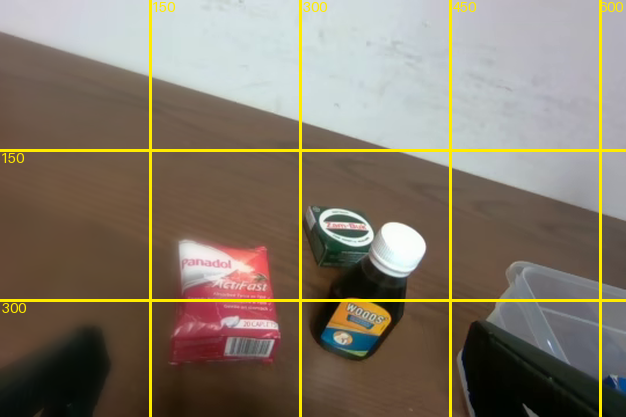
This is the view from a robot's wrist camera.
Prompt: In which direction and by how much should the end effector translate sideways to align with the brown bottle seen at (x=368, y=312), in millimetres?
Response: Right 61 millimeters

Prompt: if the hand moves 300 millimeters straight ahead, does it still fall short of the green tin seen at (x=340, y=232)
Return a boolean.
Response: False

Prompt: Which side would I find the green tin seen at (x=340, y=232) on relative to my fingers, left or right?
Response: Right

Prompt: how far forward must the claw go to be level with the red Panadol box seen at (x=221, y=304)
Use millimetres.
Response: 125 millimeters

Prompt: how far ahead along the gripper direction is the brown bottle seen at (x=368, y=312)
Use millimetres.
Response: 121 millimeters

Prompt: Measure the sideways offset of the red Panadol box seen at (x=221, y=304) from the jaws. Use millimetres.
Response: Left 35 millimeters

